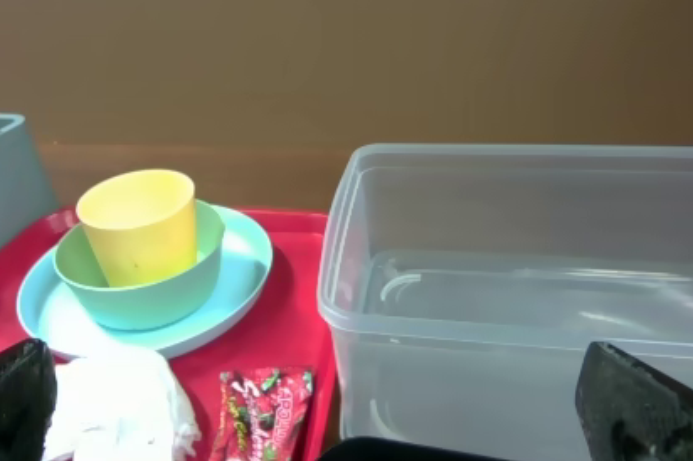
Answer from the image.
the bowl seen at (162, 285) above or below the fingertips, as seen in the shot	Above
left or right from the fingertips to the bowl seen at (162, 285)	Left
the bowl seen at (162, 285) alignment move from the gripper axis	4 inches to the left, 5 inches down
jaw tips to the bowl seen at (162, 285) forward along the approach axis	8 inches
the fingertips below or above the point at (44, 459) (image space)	Above
